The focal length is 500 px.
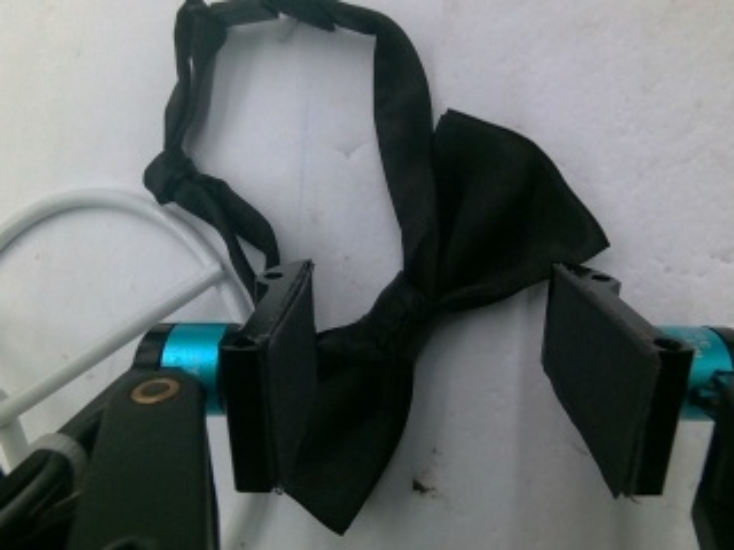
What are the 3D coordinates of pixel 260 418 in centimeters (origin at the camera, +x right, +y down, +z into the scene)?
(-1.5, 2.1, 7.2)

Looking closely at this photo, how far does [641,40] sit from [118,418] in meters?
0.127

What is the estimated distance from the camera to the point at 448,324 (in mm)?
123

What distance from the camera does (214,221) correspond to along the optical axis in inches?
5.45

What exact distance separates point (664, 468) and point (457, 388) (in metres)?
0.057

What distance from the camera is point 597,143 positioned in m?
0.113

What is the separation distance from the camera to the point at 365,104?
0.133m

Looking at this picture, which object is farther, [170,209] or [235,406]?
[170,209]

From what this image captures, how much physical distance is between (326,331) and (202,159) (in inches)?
2.64

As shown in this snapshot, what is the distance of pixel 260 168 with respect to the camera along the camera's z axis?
0.471 feet

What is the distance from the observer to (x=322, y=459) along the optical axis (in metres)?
0.121

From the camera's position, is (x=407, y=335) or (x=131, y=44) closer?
(x=407, y=335)

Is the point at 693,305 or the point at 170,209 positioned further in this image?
the point at 170,209

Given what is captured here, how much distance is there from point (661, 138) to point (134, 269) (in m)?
0.150

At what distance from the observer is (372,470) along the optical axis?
11.9cm

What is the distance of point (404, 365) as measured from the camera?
11.7 centimetres

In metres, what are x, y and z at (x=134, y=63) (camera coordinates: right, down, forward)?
(-0.074, -0.068, 0.161)

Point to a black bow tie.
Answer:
(404,315)
